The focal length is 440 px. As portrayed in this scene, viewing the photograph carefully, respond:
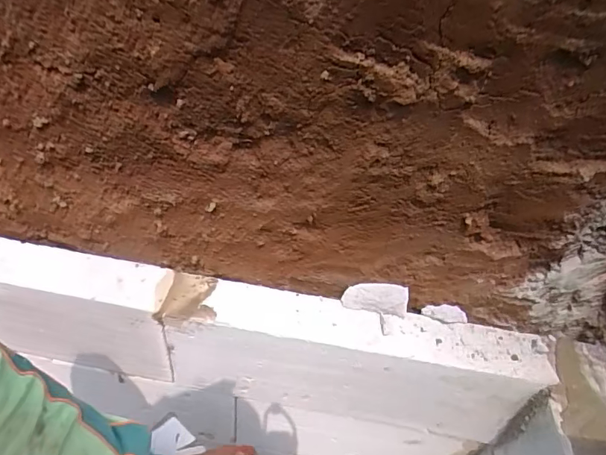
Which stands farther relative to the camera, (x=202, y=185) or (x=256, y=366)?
(x=256, y=366)

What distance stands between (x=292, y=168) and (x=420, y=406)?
406 millimetres

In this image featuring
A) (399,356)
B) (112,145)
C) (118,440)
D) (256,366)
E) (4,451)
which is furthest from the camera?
(256,366)

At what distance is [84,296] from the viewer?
59.2 centimetres

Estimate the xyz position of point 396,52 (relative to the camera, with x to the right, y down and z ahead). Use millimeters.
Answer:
(91, -169, 425)

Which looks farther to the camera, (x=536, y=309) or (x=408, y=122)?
(x=536, y=309)

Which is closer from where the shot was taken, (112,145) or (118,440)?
(118,440)

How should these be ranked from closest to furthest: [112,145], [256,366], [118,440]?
1. [118,440]
2. [112,145]
3. [256,366]

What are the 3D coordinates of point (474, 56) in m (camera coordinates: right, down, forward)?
(0.165, -0.164, 0.423)

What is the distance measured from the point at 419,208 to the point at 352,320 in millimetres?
185

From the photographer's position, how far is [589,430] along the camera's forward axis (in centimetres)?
53.3

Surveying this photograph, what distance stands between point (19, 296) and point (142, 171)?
0.256 metres

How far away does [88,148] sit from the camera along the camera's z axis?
1.755 feet

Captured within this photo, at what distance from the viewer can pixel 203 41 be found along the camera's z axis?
0.432m

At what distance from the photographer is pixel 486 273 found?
1.954 feet

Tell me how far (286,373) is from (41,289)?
1.162 feet

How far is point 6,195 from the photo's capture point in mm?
616

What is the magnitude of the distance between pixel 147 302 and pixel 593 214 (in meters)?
0.568

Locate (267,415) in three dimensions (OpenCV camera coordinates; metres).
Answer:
(-0.058, 0.310, 0.739)

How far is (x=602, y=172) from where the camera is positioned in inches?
19.11

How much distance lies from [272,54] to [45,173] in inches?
13.70

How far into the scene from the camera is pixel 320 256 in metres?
0.603

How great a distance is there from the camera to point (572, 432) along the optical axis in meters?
0.531
